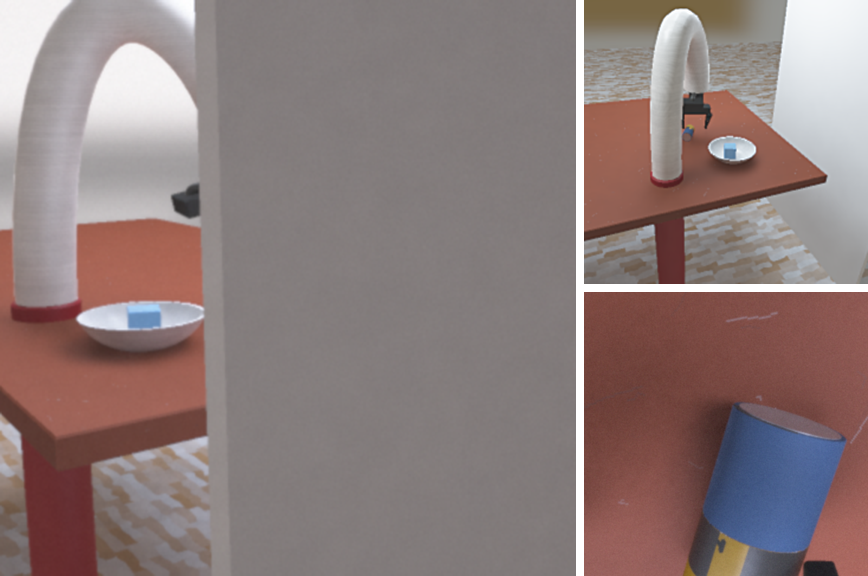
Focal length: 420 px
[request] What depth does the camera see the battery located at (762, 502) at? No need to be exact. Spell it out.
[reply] eleven centimetres
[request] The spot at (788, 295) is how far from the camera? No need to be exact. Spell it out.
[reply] thirteen centimetres
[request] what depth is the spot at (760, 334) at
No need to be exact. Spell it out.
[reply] thirteen centimetres
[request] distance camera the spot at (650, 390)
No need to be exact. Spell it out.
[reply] thirteen centimetres
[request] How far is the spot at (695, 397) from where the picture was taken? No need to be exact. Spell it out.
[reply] thirteen centimetres
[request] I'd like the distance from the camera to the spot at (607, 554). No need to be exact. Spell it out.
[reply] fifteen centimetres
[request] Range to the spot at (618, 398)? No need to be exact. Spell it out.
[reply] thirteen centimetres
